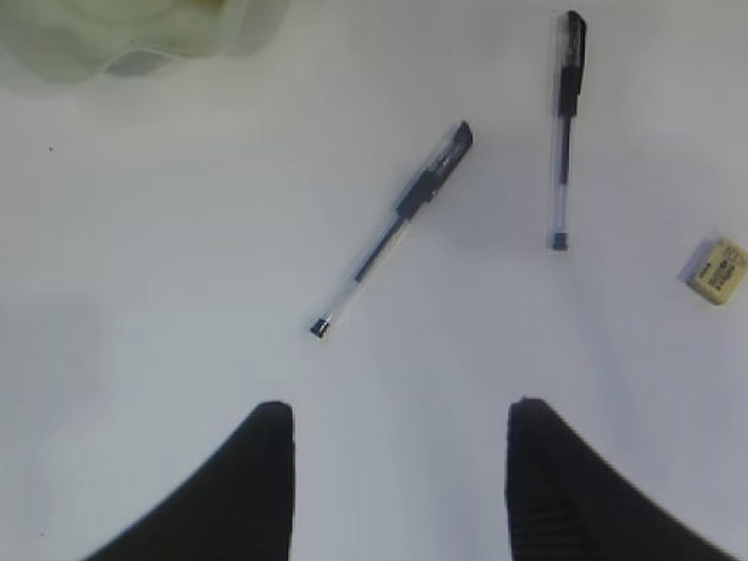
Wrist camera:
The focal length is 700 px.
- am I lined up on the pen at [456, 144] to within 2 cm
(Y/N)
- N
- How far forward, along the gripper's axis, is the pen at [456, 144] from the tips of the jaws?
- Something like 30.3 cm.
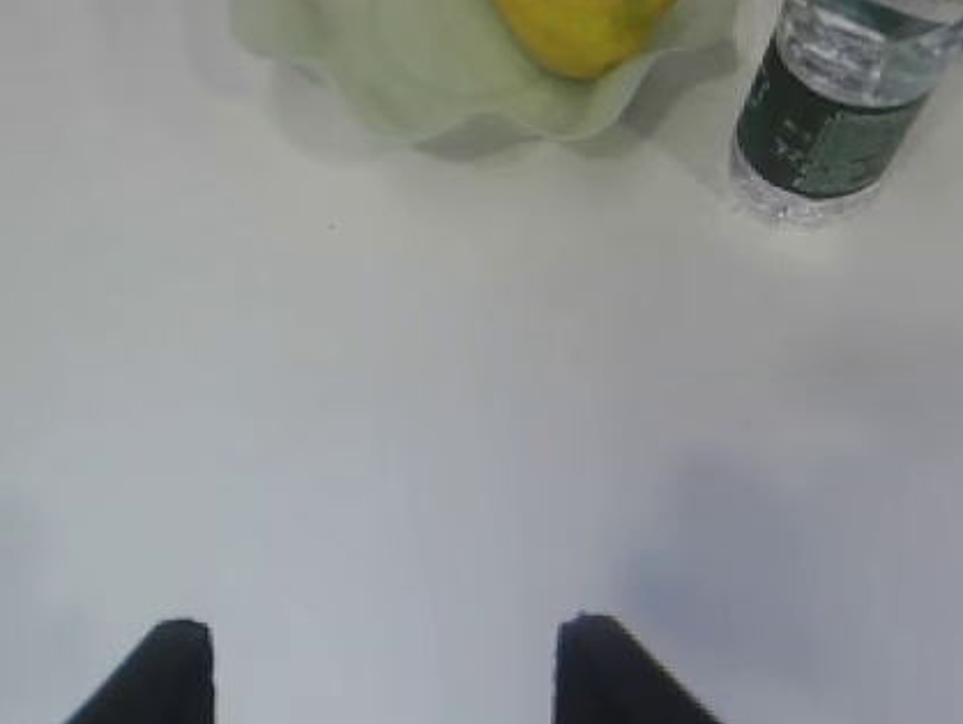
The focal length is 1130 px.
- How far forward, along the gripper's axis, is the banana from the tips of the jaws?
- Something like 37.9 cm.
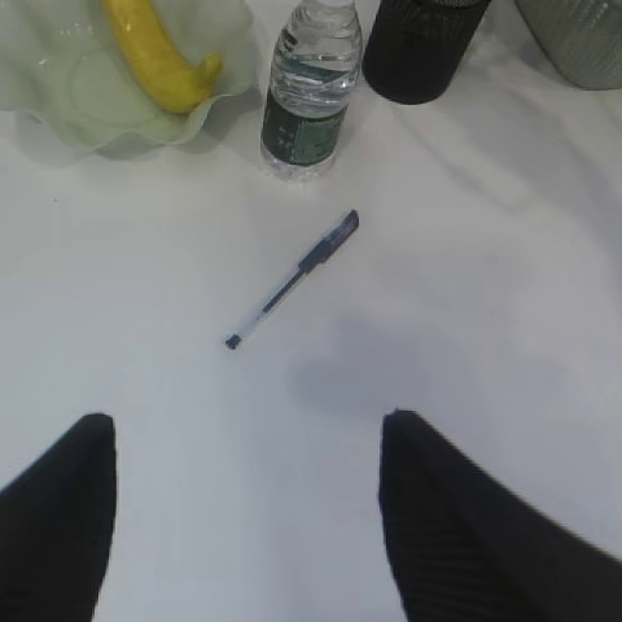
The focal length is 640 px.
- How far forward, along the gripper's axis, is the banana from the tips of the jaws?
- Something like 41.1 cm.
